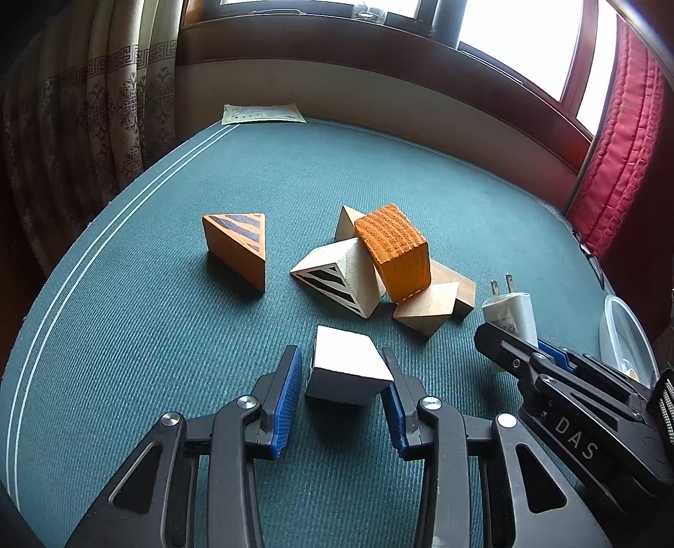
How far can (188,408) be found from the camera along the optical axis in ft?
0.329

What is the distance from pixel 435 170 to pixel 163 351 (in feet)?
1.330

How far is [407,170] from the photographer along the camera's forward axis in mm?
325

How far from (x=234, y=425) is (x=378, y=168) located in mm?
320

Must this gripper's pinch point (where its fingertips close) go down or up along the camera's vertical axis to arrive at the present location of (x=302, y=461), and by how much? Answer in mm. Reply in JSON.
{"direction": "down", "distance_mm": 45}

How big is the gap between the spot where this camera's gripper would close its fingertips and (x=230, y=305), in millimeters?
68

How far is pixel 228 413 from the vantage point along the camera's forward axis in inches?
2.80

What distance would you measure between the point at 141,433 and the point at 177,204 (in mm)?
187

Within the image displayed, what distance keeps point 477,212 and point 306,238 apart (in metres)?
0.237

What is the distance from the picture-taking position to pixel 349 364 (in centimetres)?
9.7

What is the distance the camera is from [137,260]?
147 mm

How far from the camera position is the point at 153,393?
0.098m

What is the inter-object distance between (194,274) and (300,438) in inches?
4.67

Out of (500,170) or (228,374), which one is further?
(500,170)

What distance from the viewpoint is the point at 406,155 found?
0.369 metres

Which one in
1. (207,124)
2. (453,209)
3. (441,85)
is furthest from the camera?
(207,124)

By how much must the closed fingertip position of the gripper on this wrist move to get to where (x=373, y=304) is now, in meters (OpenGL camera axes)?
(0.023, 0.023, -0.028)

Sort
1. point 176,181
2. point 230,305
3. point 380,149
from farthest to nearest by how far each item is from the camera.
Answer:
point 380,149 > point 176,181 > point 230,305

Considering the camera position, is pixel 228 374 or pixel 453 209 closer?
pixel 228 374

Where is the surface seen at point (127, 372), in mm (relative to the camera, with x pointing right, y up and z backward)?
(-114, -47, -100)

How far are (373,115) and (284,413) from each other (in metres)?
0.554

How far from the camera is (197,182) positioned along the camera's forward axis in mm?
219

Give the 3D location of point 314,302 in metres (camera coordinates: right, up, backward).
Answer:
(-0.014, -0.010, -0.157)

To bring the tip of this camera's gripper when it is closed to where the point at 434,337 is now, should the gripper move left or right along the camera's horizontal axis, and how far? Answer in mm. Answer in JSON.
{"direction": "right", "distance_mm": 63}

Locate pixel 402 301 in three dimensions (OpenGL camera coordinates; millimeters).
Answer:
(43, -10, -166)

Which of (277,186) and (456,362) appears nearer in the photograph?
(456,362)

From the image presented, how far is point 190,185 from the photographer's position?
8.41 inches
